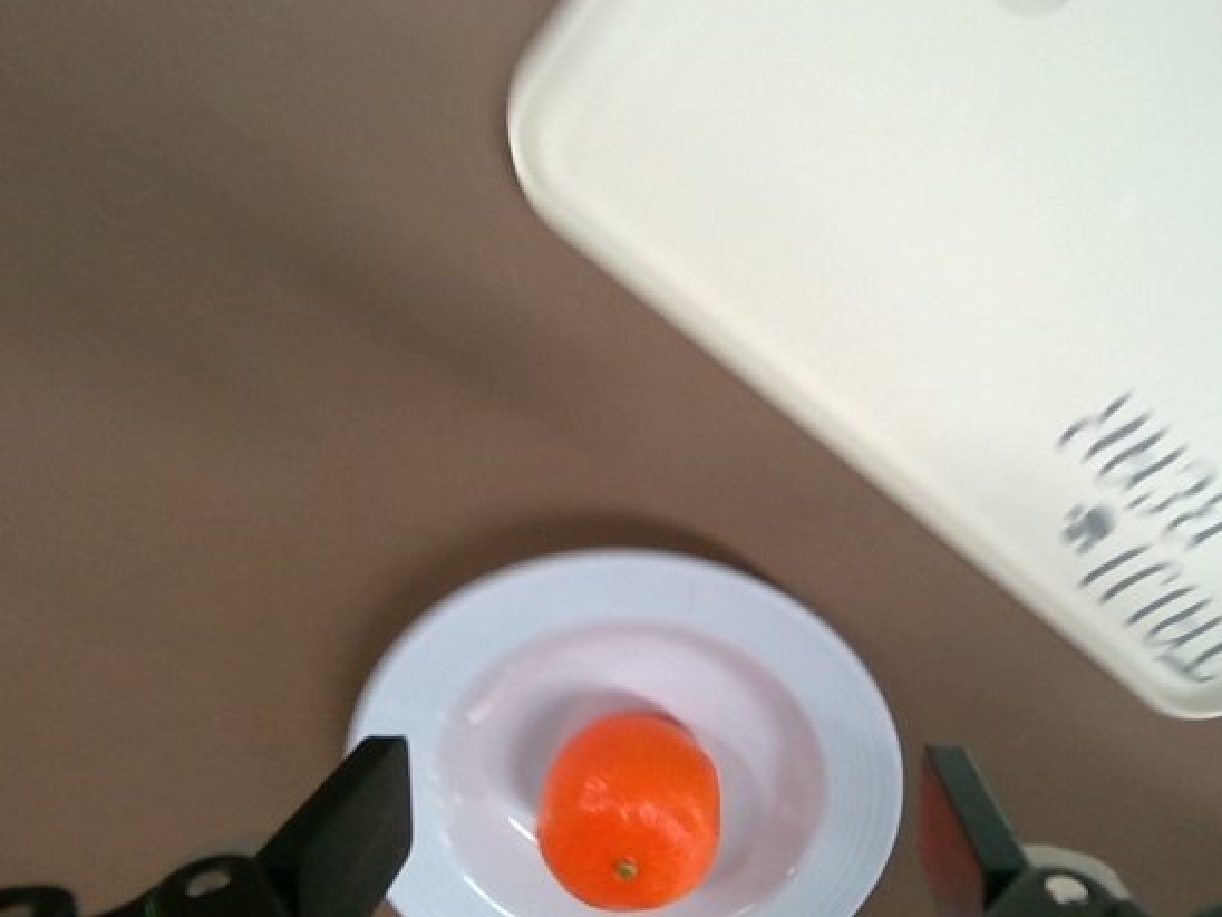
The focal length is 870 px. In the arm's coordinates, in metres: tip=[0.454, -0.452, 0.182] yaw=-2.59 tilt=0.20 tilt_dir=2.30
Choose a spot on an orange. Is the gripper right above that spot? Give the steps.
Orange: at (627, 828)
Spot straight below the gripper: (675, 492)
Gap right in the picture ~ -0.021 m
Gap up in the picture ~ -0.115 m
Picture right, in the arm's axes = (cos(yaw), sin(yaw)) = (cos(-2.59), sin(-2.59)) = (-0.852, -0.524)
Picture up, in the arm's axes = (-sin(yaw), cos(yaw)) = (0.524, -0.852)
Move = gap right * picture right + gap up * picture up = -0.021 * (-0.852, -0.524) + (-0.115) * (0.524, -0.852) = (-0.042, 0.109) m
Target = tip + move = (0.454, -0.452) + (-0.042, 0.109) = (0.412, -0.343) m
Distance to move = sqrt((-0.042)**2 + 0.109**2) = 0.117 m
Lined up (within 0.02 m)? 0.117 >= 0.02, so no
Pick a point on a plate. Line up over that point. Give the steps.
Plate: at (551, 643)
Spot straight below the gripper: (675, 492)
Gap right in the picture ~ -0.050 m
Gap up in the picture ~ -0.056 m
Picture right, in the arm's axes = (cos(yaw), sin(yaw)) = (cos(-2.59), sin(-2.59)) = (-0.852, -0.524)
Picture up, in the arm's axes = (-sin(yaw), cos(yaw)) = (0.524, -0.852)
Move = gap right * picture right + gap up * picture up = -0.050 * (-0.852, -0.524) + (-0.056) * (0.524, -0.852) = (0.013, 0.074) m
Target = tip + move = (0.454, -0.452) + (0.013, 0.074) = (0.467, -0.378) m
Distance to move = sqrt(0.013**2 + 0.074**2) = 0.075 m
Lined up to begin with (within 0.02 m)? 0.075 >= 0.02, so no
